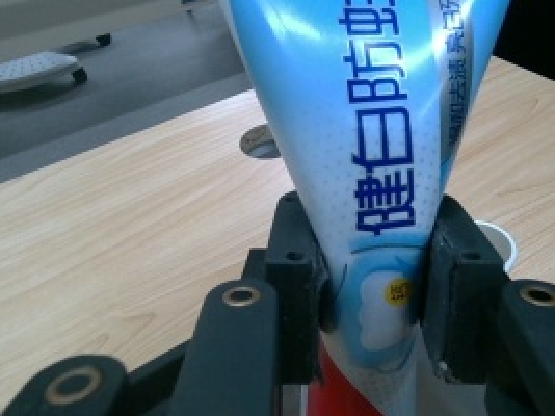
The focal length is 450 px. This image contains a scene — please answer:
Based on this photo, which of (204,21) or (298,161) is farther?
(204,21)

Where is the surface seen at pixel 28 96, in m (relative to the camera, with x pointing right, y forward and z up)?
(-0.934, 1.762, 0.420)

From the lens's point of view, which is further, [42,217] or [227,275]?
[42,217]

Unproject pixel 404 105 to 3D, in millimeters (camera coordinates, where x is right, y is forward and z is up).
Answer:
(22, 77, 18)

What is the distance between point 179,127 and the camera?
397 millimetres

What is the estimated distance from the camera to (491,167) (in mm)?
311

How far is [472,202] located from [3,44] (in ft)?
4.32

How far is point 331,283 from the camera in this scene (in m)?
0.09

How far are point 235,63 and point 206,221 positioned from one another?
1.60 m

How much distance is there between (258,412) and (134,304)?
231 mm

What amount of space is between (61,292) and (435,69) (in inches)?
10.43

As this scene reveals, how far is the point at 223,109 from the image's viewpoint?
0.41 metres

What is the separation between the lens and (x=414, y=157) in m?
0.08

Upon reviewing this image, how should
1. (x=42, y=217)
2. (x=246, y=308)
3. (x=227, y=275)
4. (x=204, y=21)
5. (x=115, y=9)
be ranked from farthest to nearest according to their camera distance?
(x=204, y=21), (x=115, y=9), (x=42, y=217), (x=227, y=275), (x=246, y=308)

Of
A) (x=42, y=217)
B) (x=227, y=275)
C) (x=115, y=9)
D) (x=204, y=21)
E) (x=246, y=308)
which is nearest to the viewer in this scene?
(x=246, y=308)

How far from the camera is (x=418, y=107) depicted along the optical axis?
77 mm

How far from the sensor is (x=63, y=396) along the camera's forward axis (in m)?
0.06

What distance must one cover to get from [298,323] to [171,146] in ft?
1.05

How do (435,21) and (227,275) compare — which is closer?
(435,21)

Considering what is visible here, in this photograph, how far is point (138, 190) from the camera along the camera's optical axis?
34.1cm

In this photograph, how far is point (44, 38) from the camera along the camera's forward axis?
1251mm

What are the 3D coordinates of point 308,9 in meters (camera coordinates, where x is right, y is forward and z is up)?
(0.005, 0.077, 0.034)

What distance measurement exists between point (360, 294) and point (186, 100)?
1.61m
